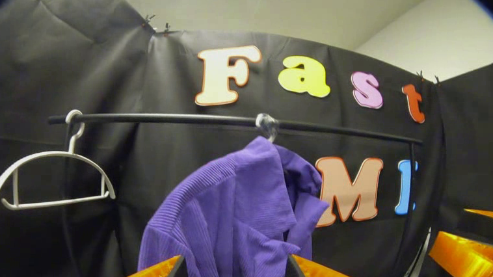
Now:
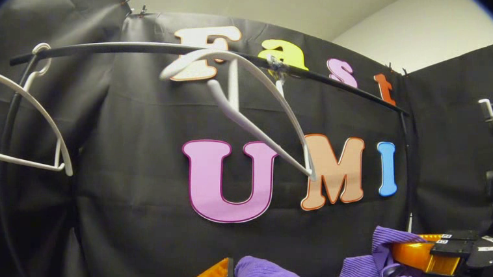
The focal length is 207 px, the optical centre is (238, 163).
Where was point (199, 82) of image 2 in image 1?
[221, 107]
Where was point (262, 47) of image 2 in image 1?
[283, 66]
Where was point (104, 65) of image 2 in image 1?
[135, 93]
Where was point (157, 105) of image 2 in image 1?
[186, 128]
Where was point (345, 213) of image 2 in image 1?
[357, 230]
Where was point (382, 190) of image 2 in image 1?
[397, 209]
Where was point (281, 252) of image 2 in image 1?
hidden
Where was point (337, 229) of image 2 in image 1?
[345, 244]
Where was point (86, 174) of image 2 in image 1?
[126, 188]
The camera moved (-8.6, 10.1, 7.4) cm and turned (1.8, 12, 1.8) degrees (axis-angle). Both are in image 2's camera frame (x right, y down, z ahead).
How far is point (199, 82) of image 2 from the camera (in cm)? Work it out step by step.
In image 1: (221, 107)
Lens distortion: too large to triangulate
Depth ≈ 64.0 cm
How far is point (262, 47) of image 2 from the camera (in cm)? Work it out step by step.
In image 1: (283, 66)
Lens distortion: too large to triangulate
Depth ≈ 71.5 cm
